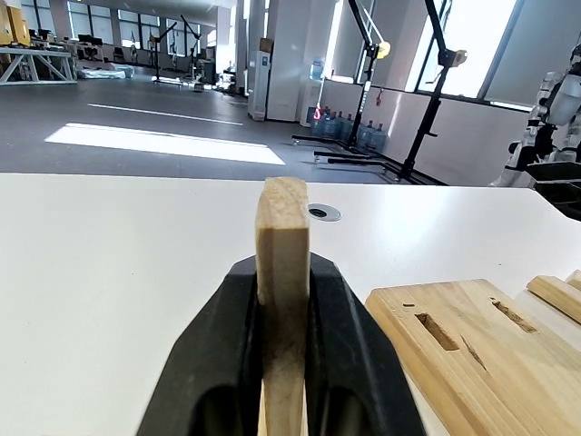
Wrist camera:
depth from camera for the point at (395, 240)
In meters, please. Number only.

0.390

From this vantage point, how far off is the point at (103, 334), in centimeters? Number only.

20.0

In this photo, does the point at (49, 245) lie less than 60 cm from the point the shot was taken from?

Yes.

